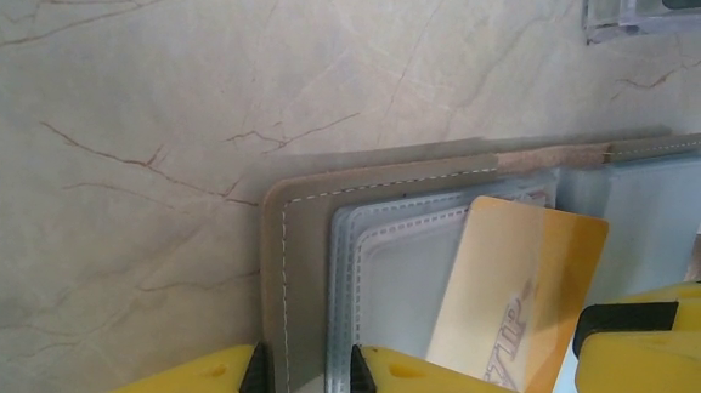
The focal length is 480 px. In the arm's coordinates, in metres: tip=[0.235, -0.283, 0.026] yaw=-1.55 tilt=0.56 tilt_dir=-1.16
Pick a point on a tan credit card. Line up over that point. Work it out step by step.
Tan credit card: pixel (526, 258)
Where the gripper would land: (300, 362)
Offset right in the picture ≈ 0.061 m
Offset up in the picture ≈ 0.011 m
Picture right, in the arm's axes = (cos(yaw), sin(yaw)) = (cos(-1.55), sin(-1.55)) = (0.021, -1.000)
Picture up, in the arm's axes = (-sin(yaw), cos(yaw)) = (1.000, 0.021)
Move = offset right * picture right + offset up * picture up = 0.061 * (0.021, -1.000) + 0.011 * (1.000, 0.021) = (0.012, -0.061) m
Target = tip + move = (0.235, -0.283) + (0.012, -0.061) = (0.247, -0.344) m
Distance to move = sqrt(0.012^2 + (-0.061)^2) = 0.062 m
Lined up to begin with (within 0.02 m)? 0.062 >= 0.02, so no
